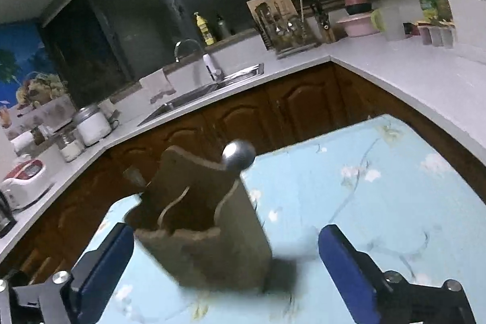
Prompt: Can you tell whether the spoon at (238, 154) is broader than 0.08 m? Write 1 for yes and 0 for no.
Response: 0

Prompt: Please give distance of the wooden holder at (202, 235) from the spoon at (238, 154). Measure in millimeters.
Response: It's about 93 mm.

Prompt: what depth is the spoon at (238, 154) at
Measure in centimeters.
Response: Maybe 26.8 cm.

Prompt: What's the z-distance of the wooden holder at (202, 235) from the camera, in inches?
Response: It's roughly 9.5 in from the lens.

